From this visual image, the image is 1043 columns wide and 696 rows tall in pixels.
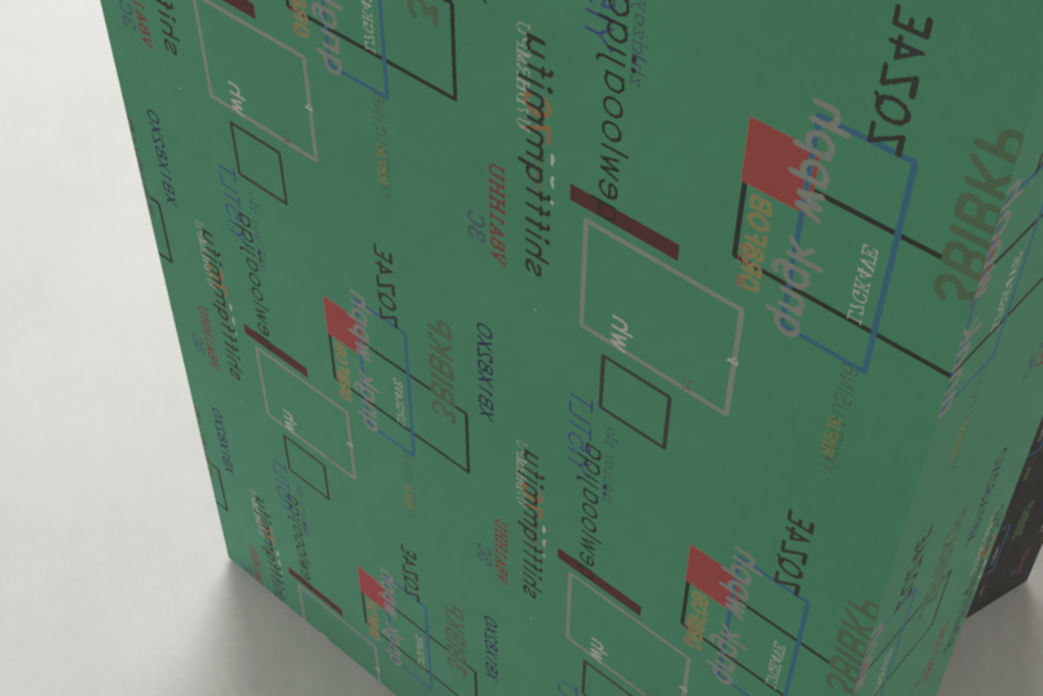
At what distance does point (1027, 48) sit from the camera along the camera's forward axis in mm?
168

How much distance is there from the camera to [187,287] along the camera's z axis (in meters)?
0.361

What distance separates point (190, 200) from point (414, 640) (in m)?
0.127

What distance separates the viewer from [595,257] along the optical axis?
9.60 inches

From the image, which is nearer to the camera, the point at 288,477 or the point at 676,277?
the point at 676,277

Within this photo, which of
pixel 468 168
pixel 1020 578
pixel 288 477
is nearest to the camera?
pixel 468 168

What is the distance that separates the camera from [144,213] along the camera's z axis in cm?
55.7

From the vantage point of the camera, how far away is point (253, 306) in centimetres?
34.1

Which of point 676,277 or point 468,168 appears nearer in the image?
point 676,277

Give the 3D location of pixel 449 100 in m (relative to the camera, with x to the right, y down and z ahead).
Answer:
(-0.012, -0.040, 0.247)

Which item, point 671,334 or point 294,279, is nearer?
point 671,334

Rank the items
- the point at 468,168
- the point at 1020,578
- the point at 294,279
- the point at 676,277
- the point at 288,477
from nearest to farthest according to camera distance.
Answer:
the point at 676,277, the point at 468,168, the point at 294,279, the point at 288,477, the point at 1020,578

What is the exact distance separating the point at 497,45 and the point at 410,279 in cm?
6.8

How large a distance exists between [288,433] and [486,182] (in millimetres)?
135

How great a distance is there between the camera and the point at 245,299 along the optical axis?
0.342 metres

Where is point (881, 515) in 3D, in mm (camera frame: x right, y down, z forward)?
(55, 25, 231)

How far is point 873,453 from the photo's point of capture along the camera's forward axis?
224 mm

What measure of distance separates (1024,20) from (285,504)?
267 millimetres

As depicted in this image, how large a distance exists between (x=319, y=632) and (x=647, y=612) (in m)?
0.160

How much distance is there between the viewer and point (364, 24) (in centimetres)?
25.2

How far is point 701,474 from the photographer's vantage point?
258mm

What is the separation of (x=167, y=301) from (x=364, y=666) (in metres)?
0.166

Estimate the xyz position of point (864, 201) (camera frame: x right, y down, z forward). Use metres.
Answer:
(0.045, -0.019, 0.197)
